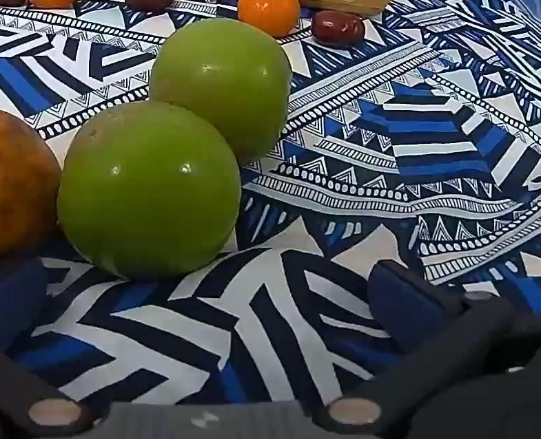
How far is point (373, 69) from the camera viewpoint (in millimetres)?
274

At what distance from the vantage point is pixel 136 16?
10.73 inches

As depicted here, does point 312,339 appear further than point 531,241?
No

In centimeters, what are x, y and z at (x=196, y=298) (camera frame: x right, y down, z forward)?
(-2.1, 2.3, 14.4)

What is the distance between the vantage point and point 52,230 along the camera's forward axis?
0.520 feet

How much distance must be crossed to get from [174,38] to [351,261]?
0.105m

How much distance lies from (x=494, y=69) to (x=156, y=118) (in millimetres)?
257

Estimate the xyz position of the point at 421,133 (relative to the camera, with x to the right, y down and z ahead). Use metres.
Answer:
(0.074, -0.040, 0.241)

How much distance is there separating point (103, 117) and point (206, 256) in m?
0.052

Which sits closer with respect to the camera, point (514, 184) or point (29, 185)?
point (29, 185)

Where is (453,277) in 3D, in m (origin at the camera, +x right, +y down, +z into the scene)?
(0.061, 0.021, 0.165)

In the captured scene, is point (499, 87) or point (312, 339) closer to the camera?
point (312, 339)

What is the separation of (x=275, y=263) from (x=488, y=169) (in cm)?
12.8

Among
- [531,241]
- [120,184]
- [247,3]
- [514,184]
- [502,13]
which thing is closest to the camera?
[120,184]

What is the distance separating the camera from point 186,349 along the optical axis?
0.129 meters

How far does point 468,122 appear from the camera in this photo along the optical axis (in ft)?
0.838

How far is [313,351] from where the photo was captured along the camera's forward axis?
0.438ft

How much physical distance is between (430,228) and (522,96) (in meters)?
0.159

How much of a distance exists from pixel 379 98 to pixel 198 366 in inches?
6.99

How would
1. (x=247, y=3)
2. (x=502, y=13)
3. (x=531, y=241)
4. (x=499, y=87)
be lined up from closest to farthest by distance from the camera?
1. (x=531, y=241)
2. (x=247, y=3)
3. (x=499, y=87)
4. (x=502, y=13)

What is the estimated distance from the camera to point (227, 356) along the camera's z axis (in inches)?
5.10

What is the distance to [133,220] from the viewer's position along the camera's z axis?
0.449 ft

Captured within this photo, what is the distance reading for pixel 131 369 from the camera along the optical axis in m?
0.123
